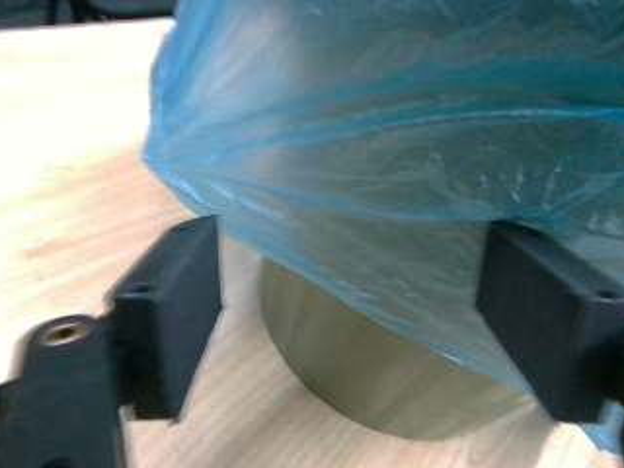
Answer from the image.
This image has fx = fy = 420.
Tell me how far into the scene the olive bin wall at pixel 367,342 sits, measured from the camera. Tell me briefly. Looks like 16.5cm.
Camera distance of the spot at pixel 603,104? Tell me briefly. Its depth is about 7.7cm.
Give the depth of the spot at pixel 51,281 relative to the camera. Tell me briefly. About 21.1cm from the camera.
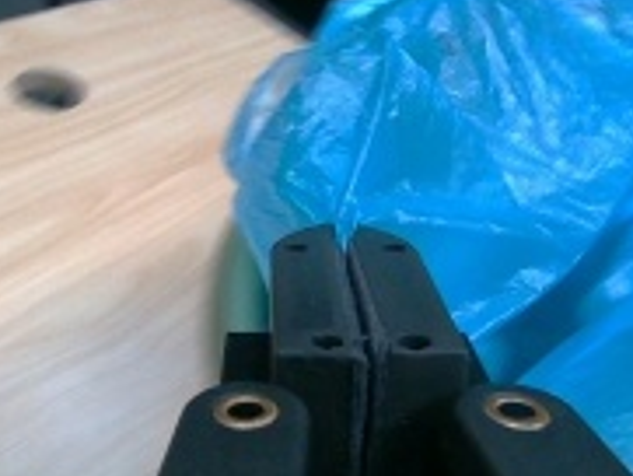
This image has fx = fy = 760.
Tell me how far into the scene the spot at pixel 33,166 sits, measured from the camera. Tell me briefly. Looks like 46.1cm.
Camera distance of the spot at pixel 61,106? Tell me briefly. Its depth is about 51.5cm.
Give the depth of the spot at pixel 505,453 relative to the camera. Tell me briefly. About 6.7cm from the camera.
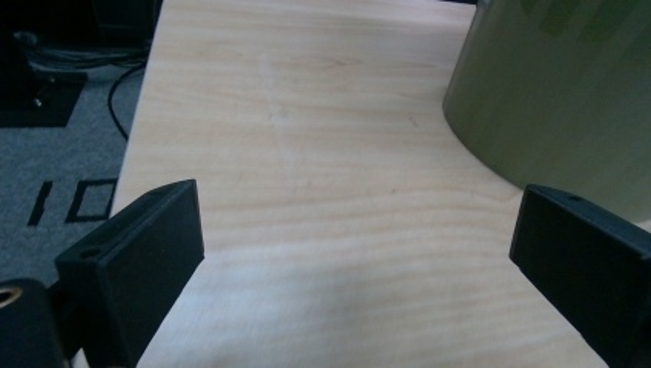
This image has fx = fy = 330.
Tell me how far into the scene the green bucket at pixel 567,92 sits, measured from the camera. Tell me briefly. Looks like 16.2cm.
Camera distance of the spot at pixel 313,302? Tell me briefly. Its depth is about 13.0cm.
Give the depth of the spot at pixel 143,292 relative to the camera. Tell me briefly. About 6.7cm from the camera.
